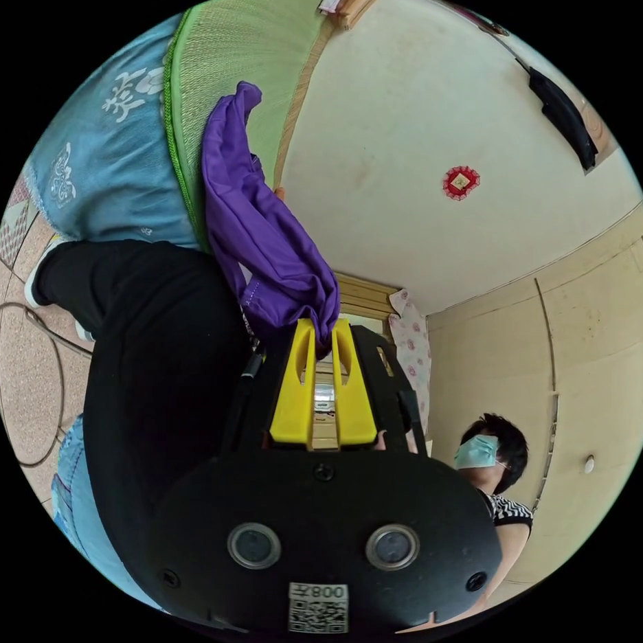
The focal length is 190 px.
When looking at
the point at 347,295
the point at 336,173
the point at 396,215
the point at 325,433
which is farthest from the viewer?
the point at 347,295

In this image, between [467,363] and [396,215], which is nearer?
[396,215]

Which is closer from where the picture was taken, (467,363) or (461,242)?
(461,242)

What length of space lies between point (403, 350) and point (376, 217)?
4.090ft

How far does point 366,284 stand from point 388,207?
933 millimetres

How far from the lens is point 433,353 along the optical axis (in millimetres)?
2496

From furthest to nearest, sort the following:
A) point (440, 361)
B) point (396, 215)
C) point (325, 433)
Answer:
point (440, 361), point (325, 433), point (396, 215)

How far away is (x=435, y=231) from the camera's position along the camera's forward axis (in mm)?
1178

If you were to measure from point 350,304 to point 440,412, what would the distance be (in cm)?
193.7

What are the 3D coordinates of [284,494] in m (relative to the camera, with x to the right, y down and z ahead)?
(-0.011, 0.048, 0.040)

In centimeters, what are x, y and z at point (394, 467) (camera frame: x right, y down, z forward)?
(2.2, 4.4, 4.5)

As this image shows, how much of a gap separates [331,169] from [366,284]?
1.236 m

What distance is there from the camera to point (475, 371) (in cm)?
183.4

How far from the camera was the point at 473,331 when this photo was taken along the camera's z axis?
197.0 centimetres

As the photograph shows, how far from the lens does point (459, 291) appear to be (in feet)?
6.338

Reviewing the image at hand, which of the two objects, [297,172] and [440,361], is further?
[440,361]

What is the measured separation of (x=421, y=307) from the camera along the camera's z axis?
2.494 meters

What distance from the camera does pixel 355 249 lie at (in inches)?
60.24

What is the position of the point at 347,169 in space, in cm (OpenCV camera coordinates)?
(14.1, -82.4, 84.5)

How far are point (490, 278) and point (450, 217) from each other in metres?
1.113

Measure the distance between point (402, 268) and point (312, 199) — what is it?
108.3 cm

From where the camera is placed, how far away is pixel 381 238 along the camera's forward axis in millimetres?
1368

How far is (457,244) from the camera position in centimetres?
124.9
